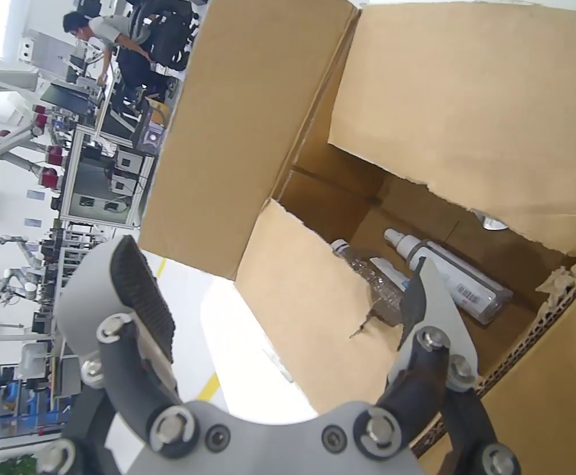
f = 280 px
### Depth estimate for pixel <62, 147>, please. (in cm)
approx. 327.1 cm

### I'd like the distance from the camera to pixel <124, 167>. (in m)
approx. 3.030 m

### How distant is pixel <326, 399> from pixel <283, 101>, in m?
approx. 0.266 m

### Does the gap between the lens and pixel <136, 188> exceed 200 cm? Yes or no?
yes

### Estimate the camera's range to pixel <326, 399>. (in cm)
approx. 20.8 cm

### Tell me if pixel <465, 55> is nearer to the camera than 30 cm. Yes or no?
yes

